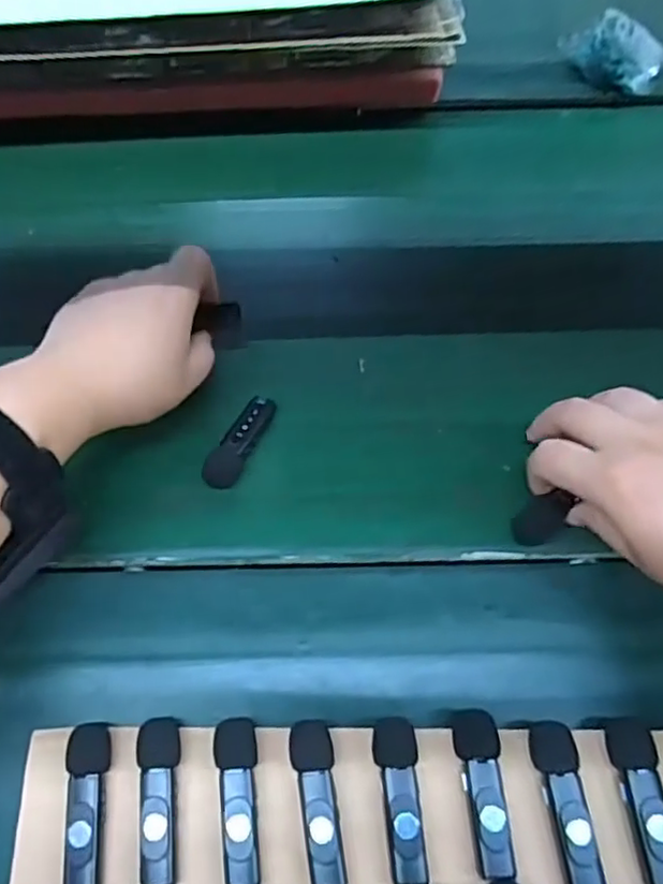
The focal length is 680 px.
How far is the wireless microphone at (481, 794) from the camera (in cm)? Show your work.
Edges: (470, 709), (500, 883)
Actual size across the view ≈ 7.8 cm
Size in the image = √((500 - 470)² + (883 - 709)²) = 177 px
Distance from the camera = focal length × actual size / size in the image = 680 × 7.8 / 177 = 30.0 cm
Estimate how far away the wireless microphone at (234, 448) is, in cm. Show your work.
Edges: (263, 397), (212, 488)
Actual size across the view ≈ 6.2 cm
Size in the image = √((263 - 212)² + (488 - 397)²) = 104 px
Distance from the camera = focal length × actual size / size in the image = 680 × 6.2 / 104 = 40.5 cm
